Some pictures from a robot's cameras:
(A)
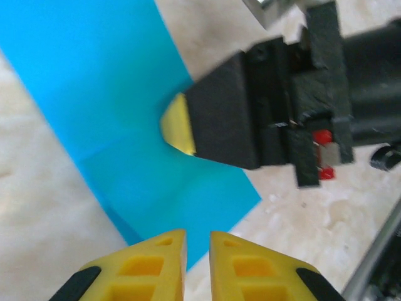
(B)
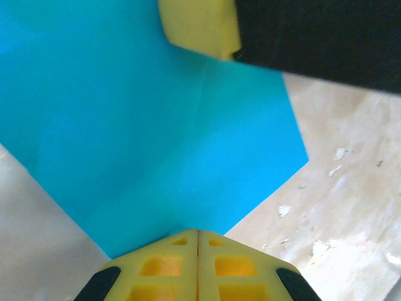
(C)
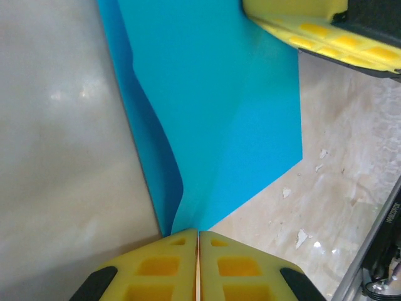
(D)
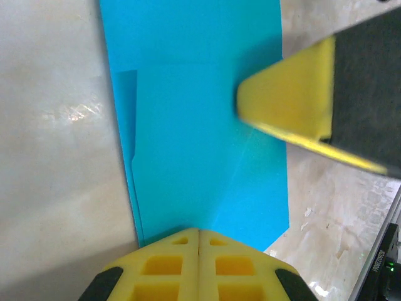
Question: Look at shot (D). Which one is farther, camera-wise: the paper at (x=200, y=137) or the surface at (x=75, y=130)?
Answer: paper at (x=200, y=137)

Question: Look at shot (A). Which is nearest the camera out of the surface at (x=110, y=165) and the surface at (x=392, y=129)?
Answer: surface at (x=392, y=129)

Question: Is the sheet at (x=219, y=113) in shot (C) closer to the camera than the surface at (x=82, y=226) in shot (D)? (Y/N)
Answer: N

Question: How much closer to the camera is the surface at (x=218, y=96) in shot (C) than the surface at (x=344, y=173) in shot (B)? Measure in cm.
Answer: 4.7

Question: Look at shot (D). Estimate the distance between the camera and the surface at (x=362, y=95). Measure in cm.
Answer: 7.8

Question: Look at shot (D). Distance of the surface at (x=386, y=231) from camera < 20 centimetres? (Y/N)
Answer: N

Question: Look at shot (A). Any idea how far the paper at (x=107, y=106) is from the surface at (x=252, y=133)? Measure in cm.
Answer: 8.9

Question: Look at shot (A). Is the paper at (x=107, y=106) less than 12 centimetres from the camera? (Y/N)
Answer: N

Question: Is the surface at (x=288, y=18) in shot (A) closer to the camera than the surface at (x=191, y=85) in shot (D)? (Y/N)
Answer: N

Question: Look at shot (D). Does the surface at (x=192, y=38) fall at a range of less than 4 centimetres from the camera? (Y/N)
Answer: N

